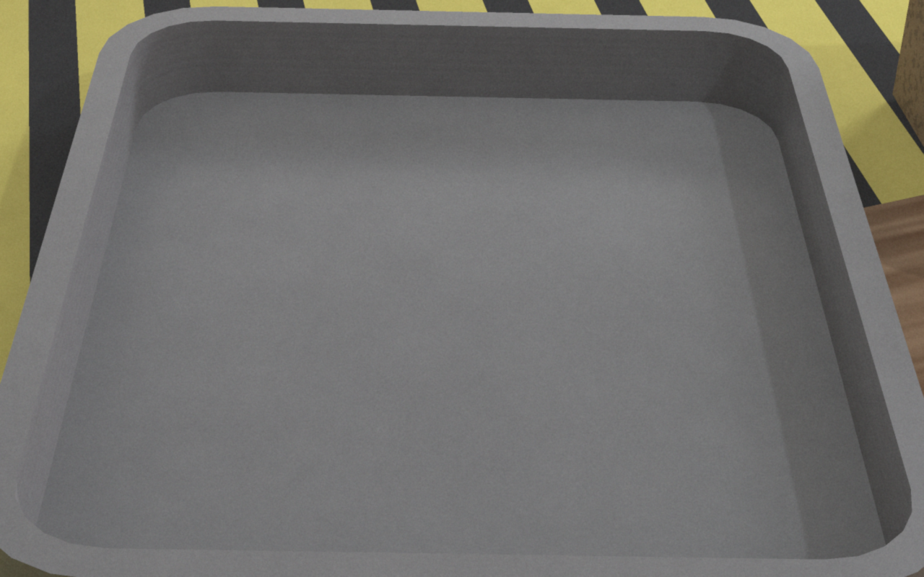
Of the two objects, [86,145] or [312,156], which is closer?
[86,145]

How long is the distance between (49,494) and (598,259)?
13.6 cm

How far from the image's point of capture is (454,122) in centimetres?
48.2

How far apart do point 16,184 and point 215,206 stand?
50mm

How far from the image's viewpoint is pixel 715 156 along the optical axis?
0.473 m

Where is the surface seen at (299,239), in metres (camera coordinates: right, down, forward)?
(-0.037, -0.011, 0.439)

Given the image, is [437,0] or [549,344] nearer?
[549,344]

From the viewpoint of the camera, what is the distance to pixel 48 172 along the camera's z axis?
46.5cm

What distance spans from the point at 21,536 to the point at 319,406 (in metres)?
0.079

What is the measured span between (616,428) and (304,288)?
0.079 m

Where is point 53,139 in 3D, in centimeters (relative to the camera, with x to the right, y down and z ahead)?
(-10.0, -3.6, 47.7)

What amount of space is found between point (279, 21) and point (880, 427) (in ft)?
0.625

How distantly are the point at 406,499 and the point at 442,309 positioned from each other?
2.41 inches

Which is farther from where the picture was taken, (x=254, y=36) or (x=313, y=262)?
(x=254, y=36)

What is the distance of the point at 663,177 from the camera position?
465 mm

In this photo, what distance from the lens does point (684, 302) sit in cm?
42.3

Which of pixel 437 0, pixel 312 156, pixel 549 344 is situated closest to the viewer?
pixel 549 344

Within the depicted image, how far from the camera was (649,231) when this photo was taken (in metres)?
0.445

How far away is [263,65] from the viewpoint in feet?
1.599

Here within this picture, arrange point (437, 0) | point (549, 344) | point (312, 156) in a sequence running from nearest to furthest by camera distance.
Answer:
point (549, 344)
point (312, 156)
point (437, 0)

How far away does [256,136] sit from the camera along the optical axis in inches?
18.68

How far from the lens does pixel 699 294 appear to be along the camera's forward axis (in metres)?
0.426

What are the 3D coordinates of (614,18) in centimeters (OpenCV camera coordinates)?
(3.8, -6.7, 48.7)
